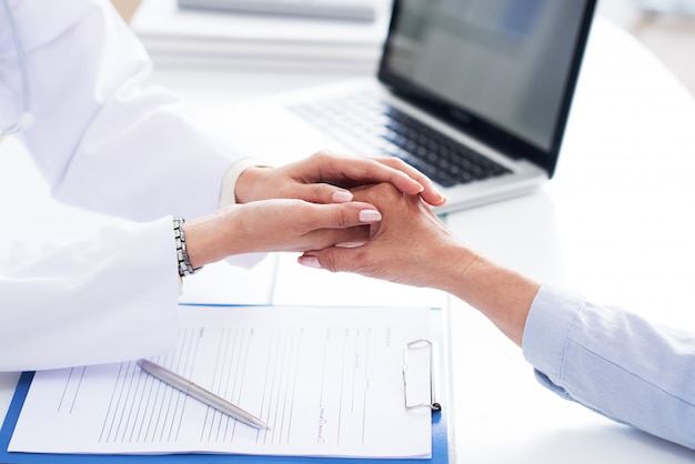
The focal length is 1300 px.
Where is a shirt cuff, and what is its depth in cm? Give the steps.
Pixel: (550, 329)
Edges: (541, 371), (558, 289)
Span in pixels = sqrt((558 - 541)**2 + (371 - 289)**2) = 84 px
Actual span ~ 5.9 cm
Depth = focal length * actual span / span in pixels = 1300 * 5.9 / 84 = 91.3 cm
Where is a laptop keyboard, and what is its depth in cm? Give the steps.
Pixel: (399, 139)
Edges: (292, 106), (510, 172)
Span in pixels = sqrt((510 - 292)**2 + (172 - 106)**2) = 228 px
Actual span ~ 21.7 cm
Depth = focal length * actual span / span in pixels = 1300 * 21.7 / 228 = 123.7 cm
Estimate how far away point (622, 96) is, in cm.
135.0
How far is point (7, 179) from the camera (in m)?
1.186
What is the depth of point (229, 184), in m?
1.088
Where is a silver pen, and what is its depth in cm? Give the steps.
Pixel: (200, 393)
Edges: (138, 361), (269, 429)
Span in pixels = sqrt((269 - 138)**2 + (429 - 361)**2) = 148 px
Actual span ~ 10.3 cm
Depth = focal length * actual span / span in pixels = 1300 * 10.3 / 148 = 90.5 cm
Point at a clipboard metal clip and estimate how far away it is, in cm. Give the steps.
Pixel: (432, 374)
Edges: (419, 339), (424, 406)
Span in pixels = sqrt((424 - 419)**2 + (406 - 339)**2) = 67 px
Actual span ~ 5.0 cm
Depth = focal length * actual span / span in pixels = 1300 * 5.0 / 67 = 97.0 cm
